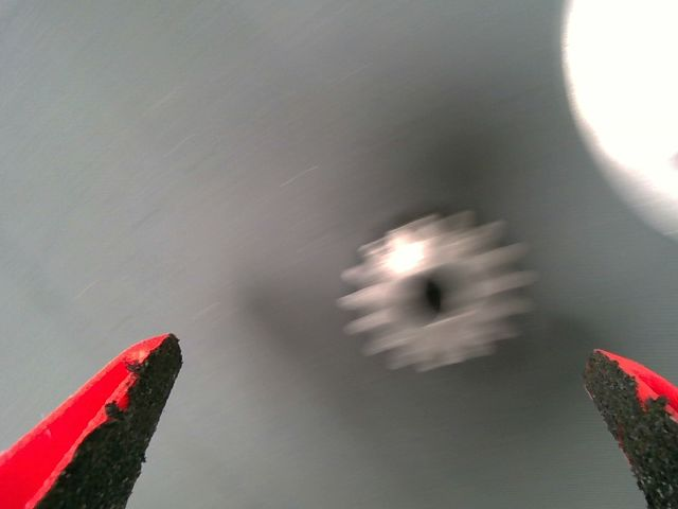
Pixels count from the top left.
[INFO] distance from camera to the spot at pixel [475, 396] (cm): 14.0
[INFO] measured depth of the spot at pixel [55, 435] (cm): 6.2
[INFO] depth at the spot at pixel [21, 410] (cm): 15.9
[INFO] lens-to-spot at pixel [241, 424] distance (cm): 15.2
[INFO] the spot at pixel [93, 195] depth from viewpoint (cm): 13.4
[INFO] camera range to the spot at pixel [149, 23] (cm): 11.9
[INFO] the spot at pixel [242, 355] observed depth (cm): 14.4
